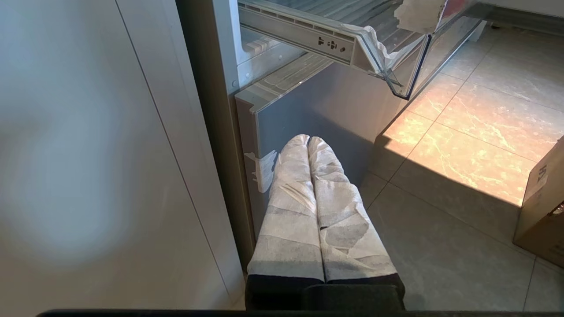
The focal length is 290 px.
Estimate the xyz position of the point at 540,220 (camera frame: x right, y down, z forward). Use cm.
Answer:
(92.9, 21.2, 102.7)

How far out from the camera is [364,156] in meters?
1.077

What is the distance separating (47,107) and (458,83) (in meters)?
2.307

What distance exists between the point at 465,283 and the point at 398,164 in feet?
1.999

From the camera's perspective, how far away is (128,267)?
0.486 metres

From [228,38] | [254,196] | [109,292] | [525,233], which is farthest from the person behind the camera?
[525,233]

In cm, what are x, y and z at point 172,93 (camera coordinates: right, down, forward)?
(-14.8, -9.3, 39.3)

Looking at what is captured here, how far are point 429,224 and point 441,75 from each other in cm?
135.4

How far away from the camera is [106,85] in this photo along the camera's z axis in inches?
12.51

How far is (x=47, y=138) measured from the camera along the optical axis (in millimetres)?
297

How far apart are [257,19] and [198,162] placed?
25.0cm

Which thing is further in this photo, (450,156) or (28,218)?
(450,156)

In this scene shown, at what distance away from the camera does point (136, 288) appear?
0.528m

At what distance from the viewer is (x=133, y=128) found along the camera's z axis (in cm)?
37.0

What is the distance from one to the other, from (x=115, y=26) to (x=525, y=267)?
4.745 ft

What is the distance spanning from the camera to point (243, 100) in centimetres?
43.9

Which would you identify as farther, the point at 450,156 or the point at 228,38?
the point at 450,156

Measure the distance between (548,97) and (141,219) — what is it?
245.4 cm

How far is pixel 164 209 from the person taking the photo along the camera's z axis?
49.0cm

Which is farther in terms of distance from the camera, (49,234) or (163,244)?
(163,244)

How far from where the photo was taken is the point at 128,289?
0.513 m

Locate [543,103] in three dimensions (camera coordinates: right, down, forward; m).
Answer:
(1.653, -0.364, 1.811)

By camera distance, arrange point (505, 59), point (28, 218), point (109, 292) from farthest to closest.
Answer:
point (505, 59) → point (109, 292) → point (28, 218)
